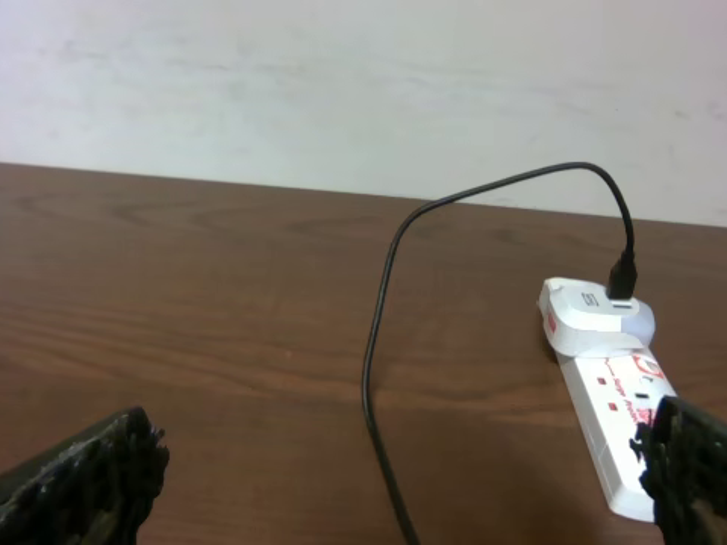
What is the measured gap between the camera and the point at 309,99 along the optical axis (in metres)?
0.57

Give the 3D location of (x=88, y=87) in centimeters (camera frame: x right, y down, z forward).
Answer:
(-32.0, -21.7, 58.8)

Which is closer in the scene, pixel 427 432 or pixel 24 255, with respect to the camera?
pixel 427 432

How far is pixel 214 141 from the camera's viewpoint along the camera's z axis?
60.4cm

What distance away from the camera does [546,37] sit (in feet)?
1.66

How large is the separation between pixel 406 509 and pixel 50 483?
0.705ft

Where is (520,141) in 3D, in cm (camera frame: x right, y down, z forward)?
(18.4, -15.3, 56.2)

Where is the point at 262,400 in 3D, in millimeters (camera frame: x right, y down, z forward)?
(-63, 81, 317)

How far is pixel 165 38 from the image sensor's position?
55.2 centimetres

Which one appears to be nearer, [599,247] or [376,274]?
[376,274]

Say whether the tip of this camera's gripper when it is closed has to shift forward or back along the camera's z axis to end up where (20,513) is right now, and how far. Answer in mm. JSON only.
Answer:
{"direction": "back", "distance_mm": 28}

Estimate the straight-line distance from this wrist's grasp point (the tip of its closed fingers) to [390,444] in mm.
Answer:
206

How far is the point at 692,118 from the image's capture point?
52.7 cm

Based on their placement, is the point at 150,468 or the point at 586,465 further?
the point at 586,465

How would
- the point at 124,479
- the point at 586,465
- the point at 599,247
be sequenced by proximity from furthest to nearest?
the point at 599,247, the point at 586,465, the point at 124,479

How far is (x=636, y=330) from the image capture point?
1.049ft

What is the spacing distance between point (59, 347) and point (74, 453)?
0.33 meters

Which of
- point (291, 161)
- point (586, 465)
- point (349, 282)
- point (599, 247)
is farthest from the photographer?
point (291, 161)

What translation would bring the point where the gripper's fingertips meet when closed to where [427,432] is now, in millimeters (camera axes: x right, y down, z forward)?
(34, 63, 202)

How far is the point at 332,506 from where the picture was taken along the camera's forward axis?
0.839ft

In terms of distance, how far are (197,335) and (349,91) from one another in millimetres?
331

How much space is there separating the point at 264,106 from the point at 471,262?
11.96 inches

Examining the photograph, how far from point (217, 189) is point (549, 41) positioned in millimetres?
412

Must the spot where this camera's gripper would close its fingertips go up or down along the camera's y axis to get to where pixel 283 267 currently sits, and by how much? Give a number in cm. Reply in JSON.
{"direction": "up", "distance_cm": 3.9}

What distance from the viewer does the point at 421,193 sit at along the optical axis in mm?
609

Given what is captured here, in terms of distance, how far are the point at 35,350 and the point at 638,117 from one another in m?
0.61

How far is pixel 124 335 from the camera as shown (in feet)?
1.21
